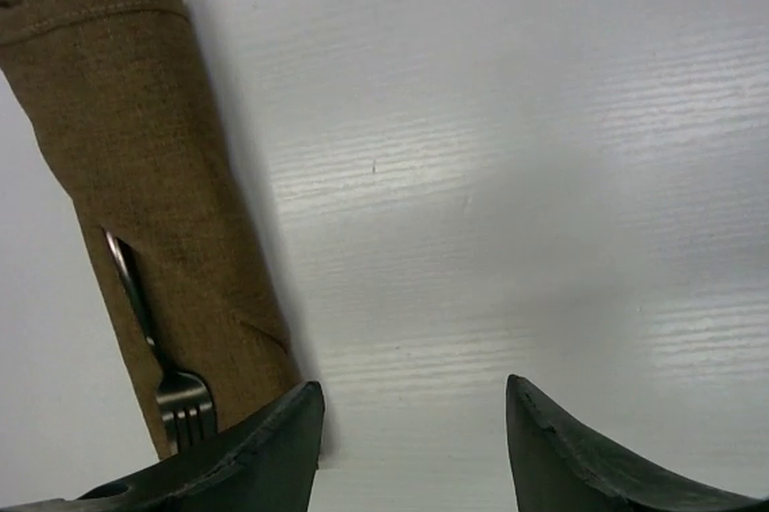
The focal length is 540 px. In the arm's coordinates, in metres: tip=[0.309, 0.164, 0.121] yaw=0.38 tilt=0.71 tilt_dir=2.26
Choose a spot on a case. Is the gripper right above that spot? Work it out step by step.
Case: at (159, 227)
Spot straight below the gripper: (473, 324)
Offset right in the picture ≈ -0.131 m
Offset up in the picture ≈ 0.045 m
Picture right, in the arm's axes = (cos(yaw), sin(yaw)) = (cos(0.38), sin(0.38)) = (0.929, 0.371)
Picture up, in the arm's axes = (-sin(yaw), cos(yaw)) = (-0.371, 0.929)
Move = offset right · picture right + offset up · picture up = -0.131 · (0.929, 0.371) + 0.045 · (-0.371, 0.929) = (-0.138, -0.007) m
Target = tip + move = (0.309, 0.164) + (-0.138, -0.007) = (0.171, 0.157) m
Length of the move = √((-0.138)² + (-0.007)²) = 0.138 m
Lined up (within 0.02 m)? 0.138 ≥ 0.02, so no
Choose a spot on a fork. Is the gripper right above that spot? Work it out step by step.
Fork: at (181, 387)
Spot straight below the gripper: (473, 324)
Offset right in the picture ≈ -0.140 m
Offset up in the picture ≈ -0.033 m
Picture right, in the arm's axes = (cos(yaw), sin(yaw)) = (cos(0.38), sin(0.38)) = (0.929, 0.371)
Picture up, in the arm's axes = (-sin(yaw), cos(yaw)) = (-0.371, 0.929)
Move = offset right · picture right + offset up · picture up = -0.140 · (0.929, 0.371) + (-0.033) · (-0.371, 0.929) = (-0.118, -0.083) m
Target = tip + move = (0.309, 0.164) + (-0.118, -0.083) = (0.191, 0.081) m
Length of the move = √((-0.118)² + (-0.083)²) = 0.144 m
Lined up (within 0.02 m)? 0.144 ≥ 0.02, so no
